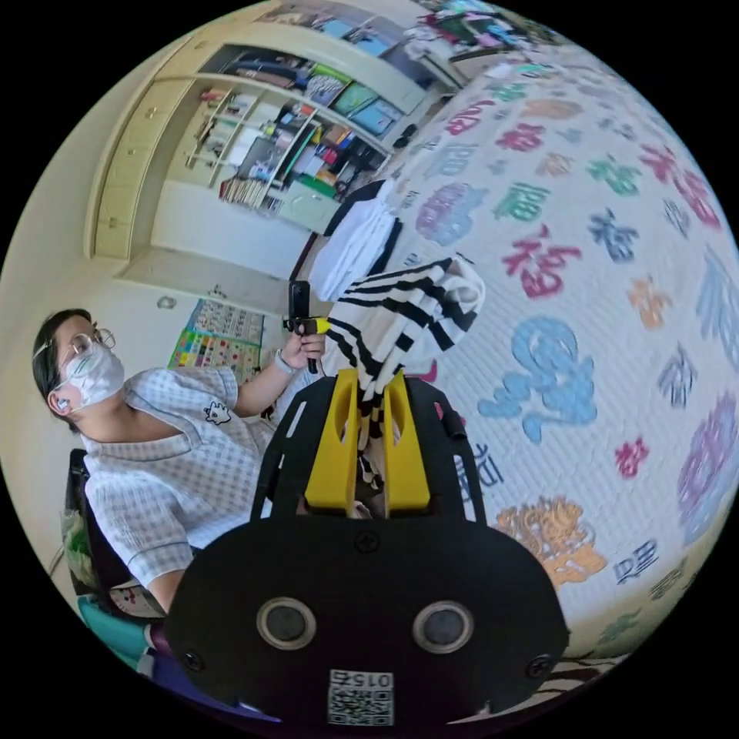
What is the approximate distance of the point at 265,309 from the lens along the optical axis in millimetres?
2158

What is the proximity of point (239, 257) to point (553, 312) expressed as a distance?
3.24 meters

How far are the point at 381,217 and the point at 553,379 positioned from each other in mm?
517

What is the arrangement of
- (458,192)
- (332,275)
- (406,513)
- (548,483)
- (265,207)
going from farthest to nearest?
(265,207), (332,275), (458,192), (548,483), (406,513)

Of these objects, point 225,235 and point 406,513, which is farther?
point 225,235

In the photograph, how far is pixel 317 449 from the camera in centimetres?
7.4

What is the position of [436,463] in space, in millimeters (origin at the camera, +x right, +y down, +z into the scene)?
(22, 30, 69)

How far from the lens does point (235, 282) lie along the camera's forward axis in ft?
7.13

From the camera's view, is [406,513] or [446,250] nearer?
[406,513]

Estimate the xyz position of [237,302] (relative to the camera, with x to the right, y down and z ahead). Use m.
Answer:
(-1.453, -0.808, 1.990)

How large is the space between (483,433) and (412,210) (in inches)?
20.46

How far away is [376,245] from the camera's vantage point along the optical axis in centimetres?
48.6

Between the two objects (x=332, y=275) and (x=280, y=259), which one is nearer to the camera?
(x=332, y=275)

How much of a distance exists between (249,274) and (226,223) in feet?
2.48

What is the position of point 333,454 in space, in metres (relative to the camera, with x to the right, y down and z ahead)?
(-0.014, 0.027, 0.073)

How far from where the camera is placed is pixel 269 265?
256.6 centimetres

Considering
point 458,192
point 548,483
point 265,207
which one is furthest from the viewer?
point 265,207

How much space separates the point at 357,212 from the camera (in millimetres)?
493

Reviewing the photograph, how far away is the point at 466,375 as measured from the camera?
0.983ft

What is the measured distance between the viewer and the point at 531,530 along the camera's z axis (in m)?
0.19

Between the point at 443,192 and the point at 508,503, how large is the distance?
601mm

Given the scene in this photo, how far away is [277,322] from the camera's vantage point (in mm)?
2126

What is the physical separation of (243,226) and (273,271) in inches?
31.00
